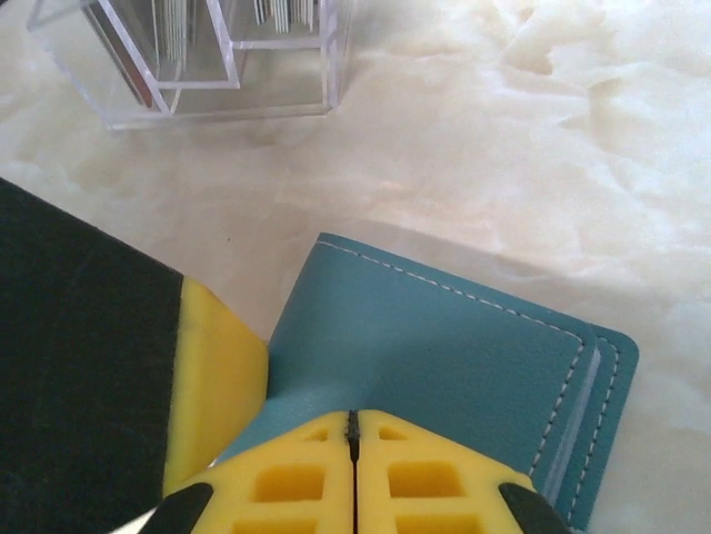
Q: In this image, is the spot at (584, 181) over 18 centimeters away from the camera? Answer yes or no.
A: No
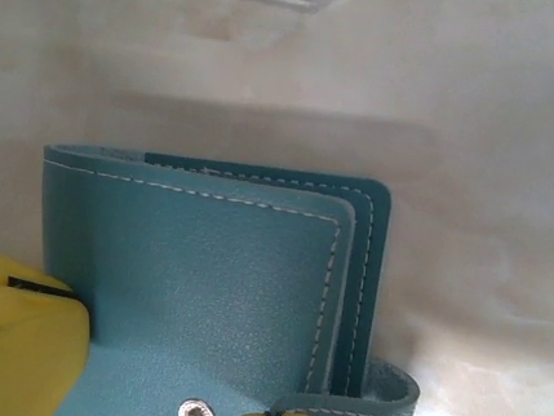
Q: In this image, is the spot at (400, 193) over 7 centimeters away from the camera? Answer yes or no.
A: Yes
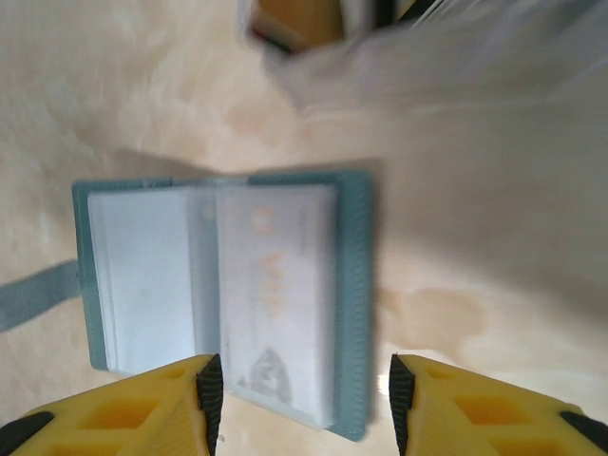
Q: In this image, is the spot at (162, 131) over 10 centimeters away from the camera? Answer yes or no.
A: Yes
